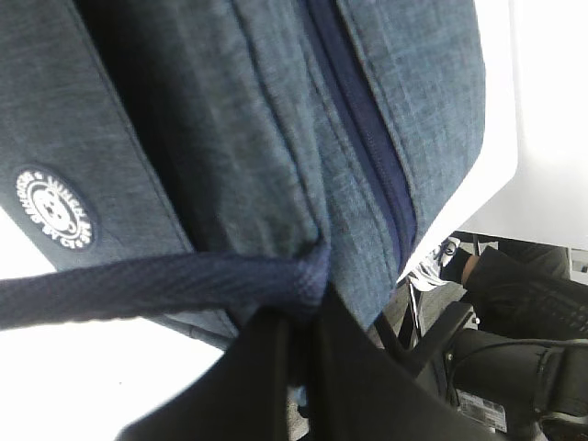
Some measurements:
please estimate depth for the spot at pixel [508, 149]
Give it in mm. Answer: Its depth is about 654 millimeters.
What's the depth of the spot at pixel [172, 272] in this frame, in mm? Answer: It's about 96 millimeters away.
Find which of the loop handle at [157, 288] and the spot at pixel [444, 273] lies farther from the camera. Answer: The spot at pixel [444, 273] is further.
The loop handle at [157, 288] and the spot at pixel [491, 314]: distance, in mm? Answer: Roughly 1081 millimeters.
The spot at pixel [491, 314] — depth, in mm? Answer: Close to 1037 millimeters.
